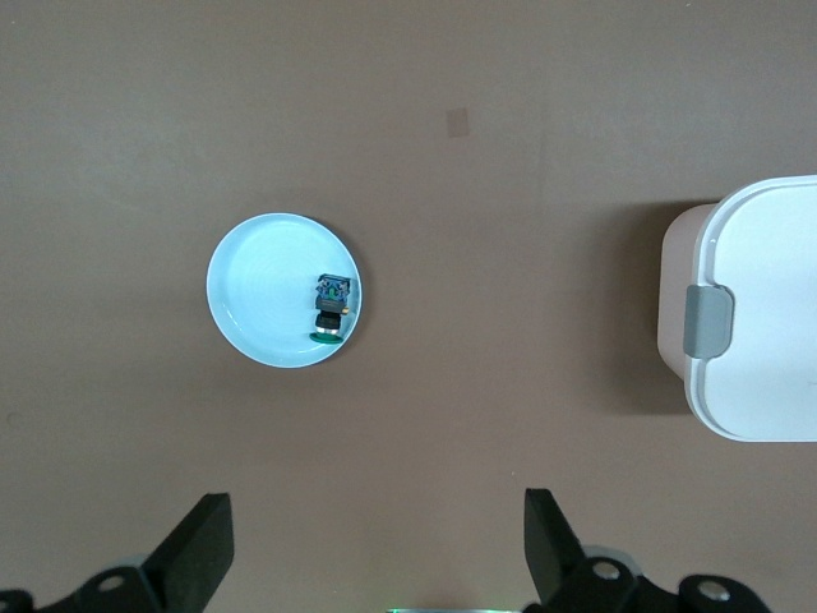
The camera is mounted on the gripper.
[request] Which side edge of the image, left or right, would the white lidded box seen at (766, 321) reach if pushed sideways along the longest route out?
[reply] left
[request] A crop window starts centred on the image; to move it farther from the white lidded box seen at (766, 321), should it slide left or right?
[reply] left
